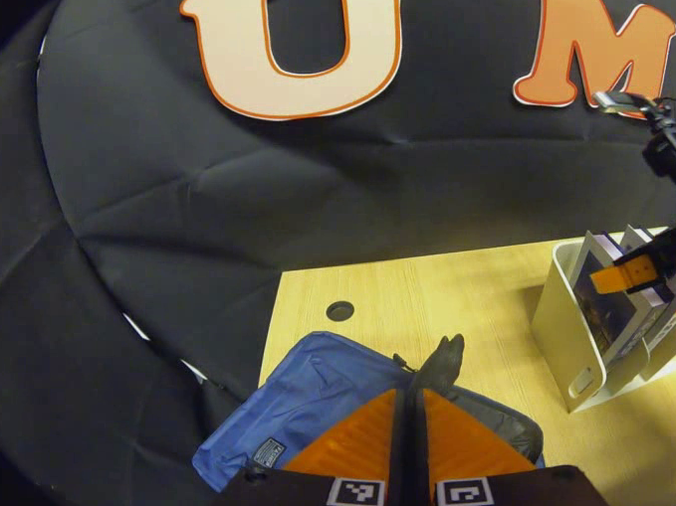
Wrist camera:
### Work out how far the bookshelf at (560, 322) is from the camera's viewpoint. Roughly is fine. Spell it out.
Thirty-six centimetres.

### Less than 50 centimetres from the camera: is that where the blue schoolbag at (301, 393) is?
Yes.

### I'd like to know the distance between the blue schoolbag at (301, 393) and the bookshelf at (560, 322). Roughly is fine. Spell it out.
Thirty-seven centimetres.

### Compute the depth of the point at (194, 119) in camera coordinates. Roughly is fine. Spell it out.
Forty centimetres.

### Tell me if the point at (467, 271) is farther away than the point at (385, 41).
Yes.

### ok so the point at (489, 53) and the point at (550, 242), which one is further away from the camera in this shot
The point at (550, 242).

